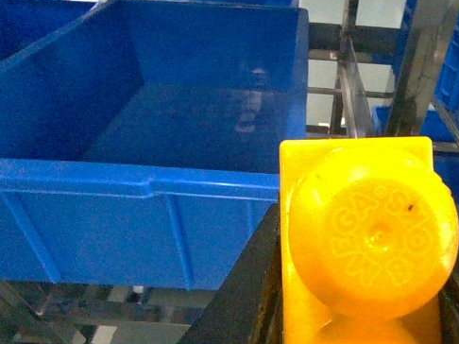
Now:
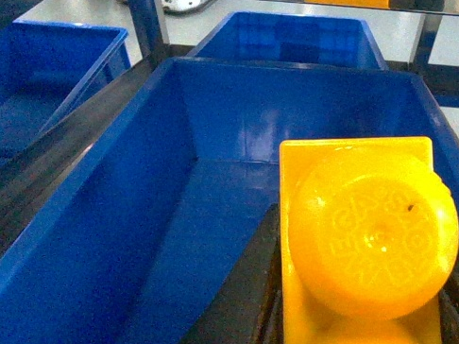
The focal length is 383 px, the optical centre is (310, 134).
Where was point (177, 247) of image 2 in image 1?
[120, 131]
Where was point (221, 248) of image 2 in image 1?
[153, 132]
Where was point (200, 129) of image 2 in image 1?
[148, 55]
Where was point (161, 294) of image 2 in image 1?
[103, 154]
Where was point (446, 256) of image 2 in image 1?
on the gripper
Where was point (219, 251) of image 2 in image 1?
[152, 134]
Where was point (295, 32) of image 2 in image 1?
out of view
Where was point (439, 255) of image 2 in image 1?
on the gripper
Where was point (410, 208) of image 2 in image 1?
on the gripper
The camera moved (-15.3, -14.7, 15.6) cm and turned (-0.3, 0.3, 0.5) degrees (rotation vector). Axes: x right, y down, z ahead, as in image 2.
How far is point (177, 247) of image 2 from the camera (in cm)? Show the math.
Match in image 1: (120, 131)
Lens distortion: small
With the camera's turn undone = (120, 131) rotated by (0.3, -0.3, -0.5) degrees = (117, 131)
Shift in y = 131 - 247 = -116 px
Pixels from centre = 131 - 134 = -3 px
Depth = (focal length * move down - pixels from centre * move ahead) / shift = (383 * (-14.7) - (-3) * 15.6) / (-116) = (-5630.1 - (-46.8)) / (-116) = -5583.3 / (-116) = 48.1 cm
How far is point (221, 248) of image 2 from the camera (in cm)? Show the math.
Match in image 1: (153, 132)
Lens distortion: small
With the camera's turn undone = (153, 132) rotated by (0.3, -0.3, -0.5) degrees = (151, 131)
Shift in y = 131 - 248 = -117 px
Pixels from centre = 131 - 134 = -3 px
Depth = (focal length * move down - pixels from centre * move ahead) / shift = (383 * (-14.7) - (-3) * 15.6) / (-117) = (-5630.1 - (-46.8)) / (-117) = -5583.3 / (-117) = 47.7 cm
